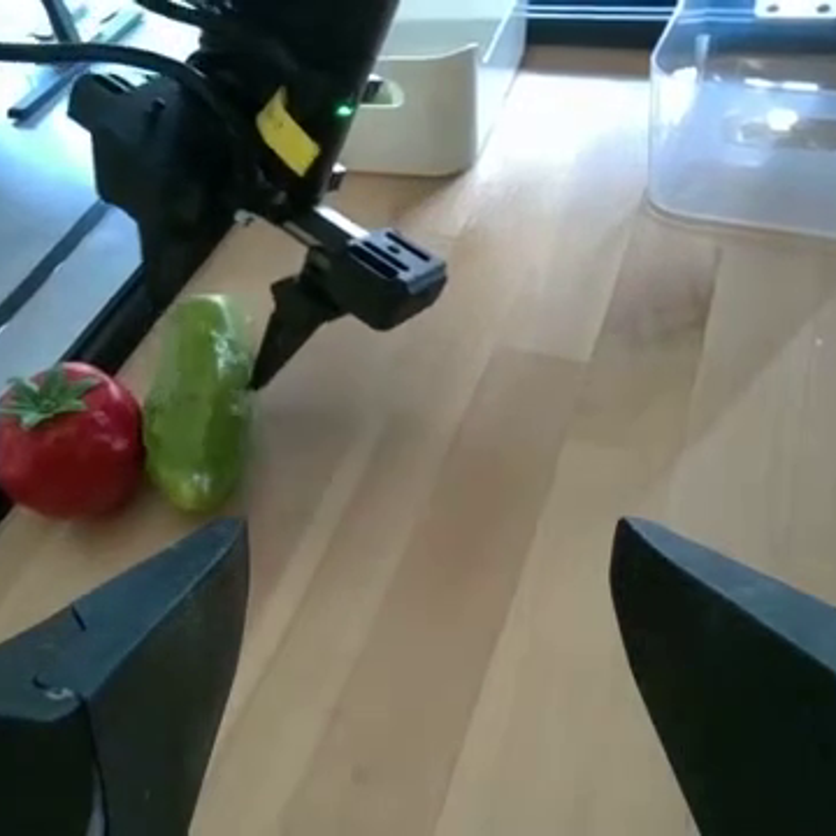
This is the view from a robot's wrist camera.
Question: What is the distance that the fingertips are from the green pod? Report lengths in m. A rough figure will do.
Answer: 0.24 metres

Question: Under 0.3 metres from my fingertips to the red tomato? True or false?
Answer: true

